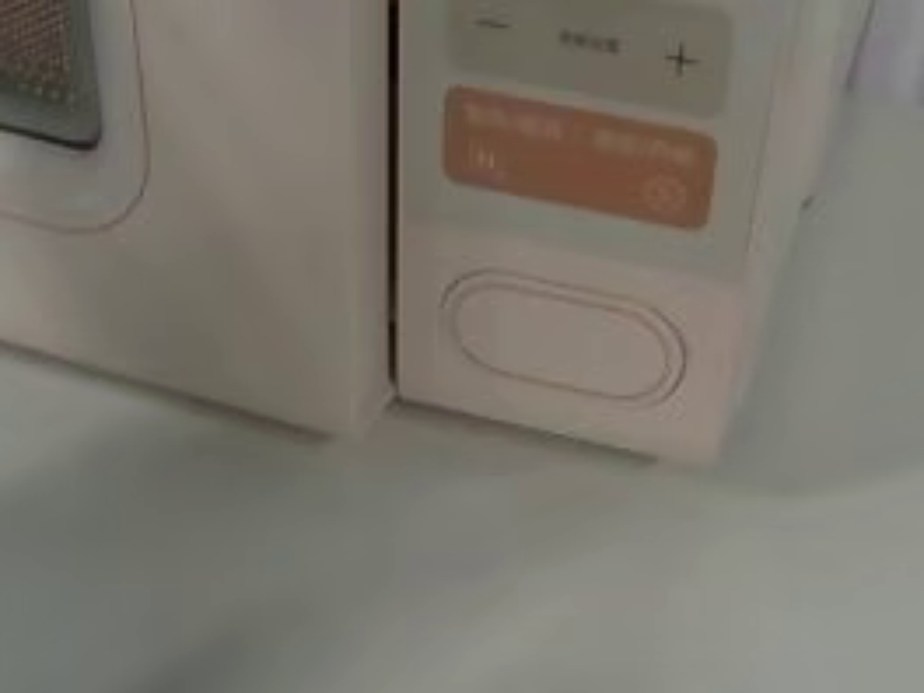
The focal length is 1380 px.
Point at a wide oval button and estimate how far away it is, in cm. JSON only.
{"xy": [565, 337], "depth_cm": 32.0}
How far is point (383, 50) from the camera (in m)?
0.297
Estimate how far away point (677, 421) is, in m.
0.327
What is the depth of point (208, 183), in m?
0.323
